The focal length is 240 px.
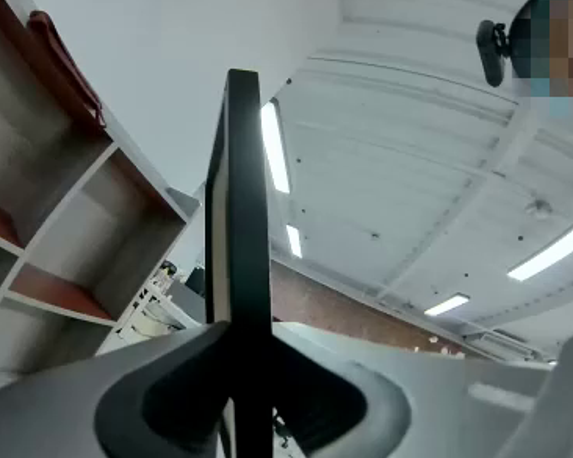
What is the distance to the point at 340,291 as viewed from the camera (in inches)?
209.43

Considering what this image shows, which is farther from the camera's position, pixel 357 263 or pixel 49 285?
pixel 357 263

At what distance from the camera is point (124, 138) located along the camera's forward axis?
14.45 inches

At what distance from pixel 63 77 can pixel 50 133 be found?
5.86 inches

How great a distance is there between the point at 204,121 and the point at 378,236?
319.5 cm

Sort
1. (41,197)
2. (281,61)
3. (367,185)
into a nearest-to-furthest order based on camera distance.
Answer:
(41,197) < (281,61) < (367,185)

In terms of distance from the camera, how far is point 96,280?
0.444 metres

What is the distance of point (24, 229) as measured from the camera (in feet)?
0.712

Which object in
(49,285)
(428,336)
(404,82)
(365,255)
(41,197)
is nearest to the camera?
(41,197)

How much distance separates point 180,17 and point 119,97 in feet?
0.809

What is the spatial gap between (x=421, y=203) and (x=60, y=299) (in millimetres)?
2850

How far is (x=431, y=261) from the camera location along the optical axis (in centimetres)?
317.2

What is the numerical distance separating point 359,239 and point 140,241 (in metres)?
3.533

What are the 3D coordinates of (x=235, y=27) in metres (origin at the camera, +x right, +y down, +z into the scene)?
(-0.125, -0.590, 0.540)

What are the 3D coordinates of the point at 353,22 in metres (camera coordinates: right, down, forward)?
(0.504, -1.345, 1.251)

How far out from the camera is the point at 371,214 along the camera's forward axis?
3024 mm

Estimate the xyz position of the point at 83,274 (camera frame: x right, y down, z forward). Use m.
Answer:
(-0.452, 0.115, 0.414)

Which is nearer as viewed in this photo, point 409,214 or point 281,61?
point 281,61

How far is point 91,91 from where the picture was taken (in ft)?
0.666

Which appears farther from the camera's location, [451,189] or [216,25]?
[451,189]

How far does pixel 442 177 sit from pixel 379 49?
4.158ft

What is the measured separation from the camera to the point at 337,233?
12.619ft

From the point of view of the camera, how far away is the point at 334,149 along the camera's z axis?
237.4 centimetres
